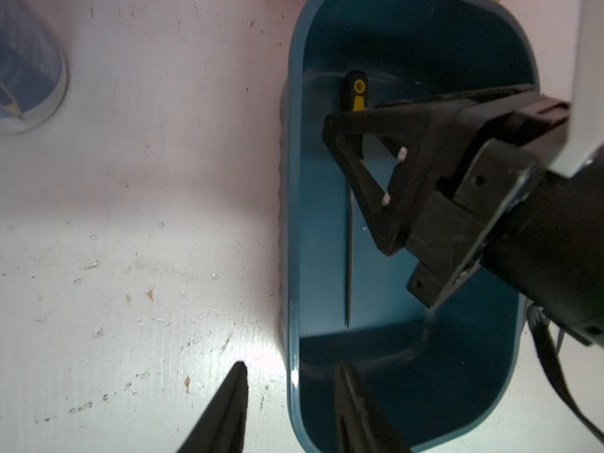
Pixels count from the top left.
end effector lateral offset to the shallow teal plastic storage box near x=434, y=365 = right: 11.0 cm
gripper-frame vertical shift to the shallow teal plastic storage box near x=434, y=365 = down: 8.9 cm
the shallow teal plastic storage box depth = 20.0 cm
